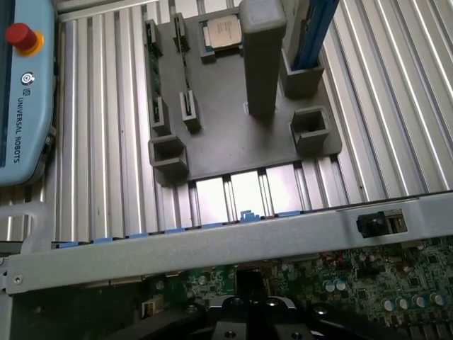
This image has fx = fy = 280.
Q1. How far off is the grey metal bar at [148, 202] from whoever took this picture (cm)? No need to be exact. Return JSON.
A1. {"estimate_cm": 31}

